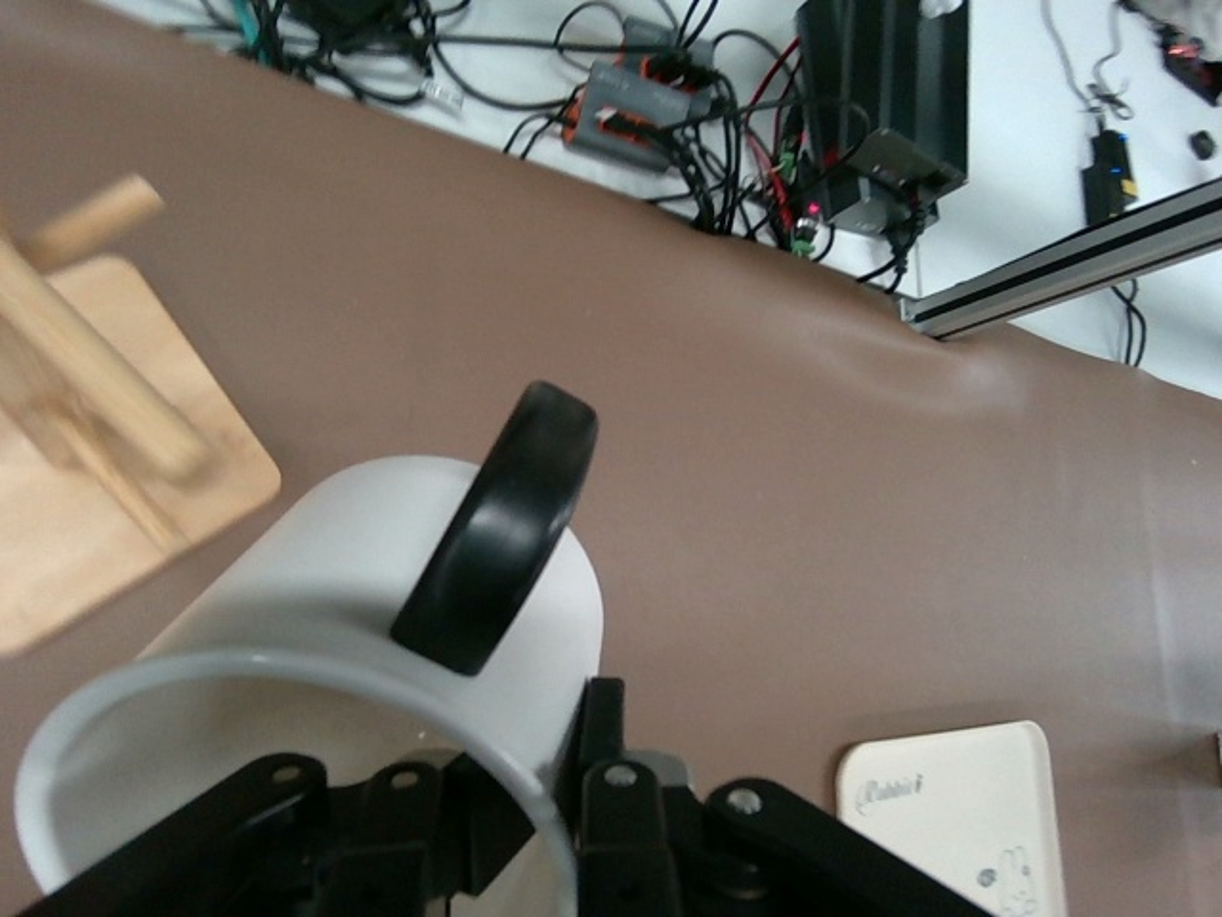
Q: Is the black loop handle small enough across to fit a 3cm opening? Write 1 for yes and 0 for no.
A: 1
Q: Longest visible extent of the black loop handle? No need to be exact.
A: In real life, the black loop handle is about 4cm long.
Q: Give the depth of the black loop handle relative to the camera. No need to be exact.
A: The black loop handle appears at a camera distance of 10cm.
